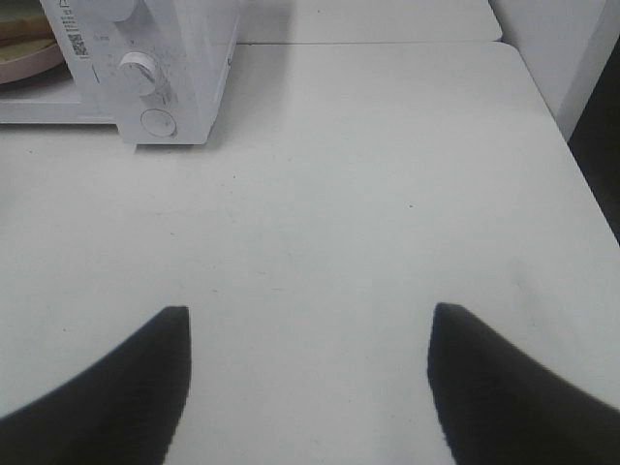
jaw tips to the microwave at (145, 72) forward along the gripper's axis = 14.5 inches.
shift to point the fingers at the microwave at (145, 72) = Left by 5.7 inches, up by 1.3 inches.
